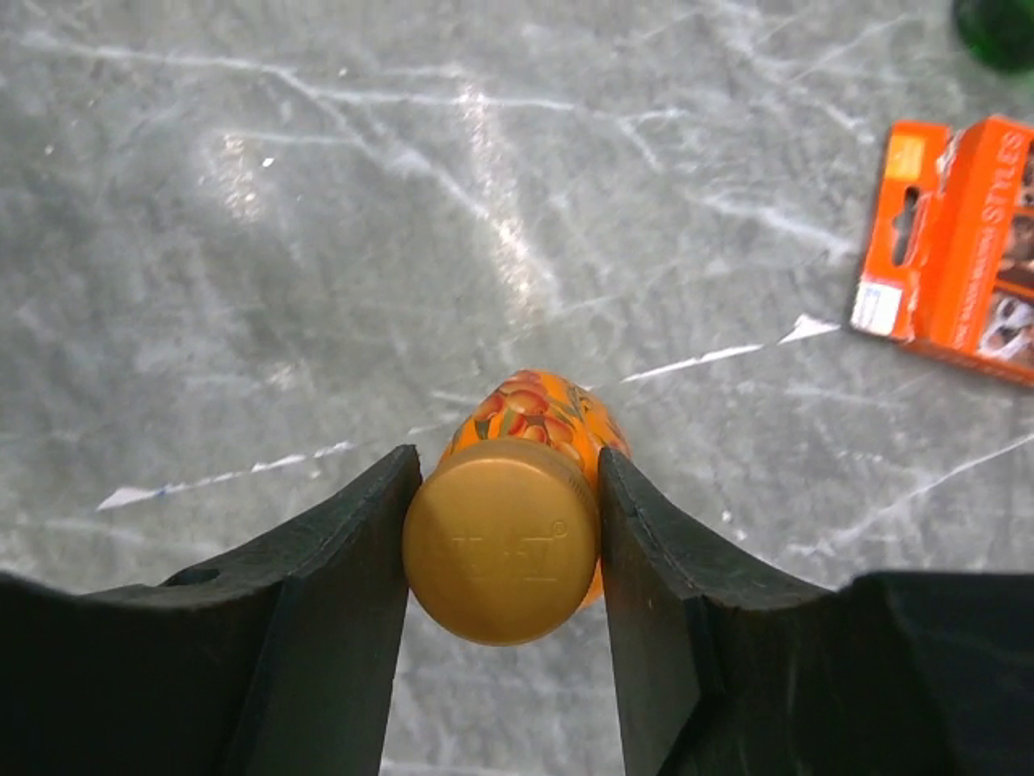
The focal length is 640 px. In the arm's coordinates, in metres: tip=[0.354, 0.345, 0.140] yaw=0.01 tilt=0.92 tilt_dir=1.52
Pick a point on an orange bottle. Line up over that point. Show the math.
Orange bottle: pixel (501, 534)
Going straight down, the gripper lands at: (506, 463)
Error right in the image ≈ -0.002 m
Error up in the image ≈ -0.011 m
Image right, in the arm's axes = (cos(yaw), sin(yaw)) = (cos(0.01), sin(0.01)) = (1.000, 0.010)
Image up, in the arm's axes = (-sin(yaw), cos(yaw)) = (-0.010, 1.000)
Move = error right * image right + error up * image up = -0.002 * (1.000, 0.010) + (-0.011) * (-0.010, 1.000) = (-0.002, -0.011) m
Goal = tip + move = (0.354, 0.345) + (-0.002, -0.011) = (0.352, 0.334) m
Distance to move = sqrt((-0.002)^2 + (-0.011)^2) = 0.011 m
Lined up before moving (within 0.02 m)? 0.011 < 0.02, so yes
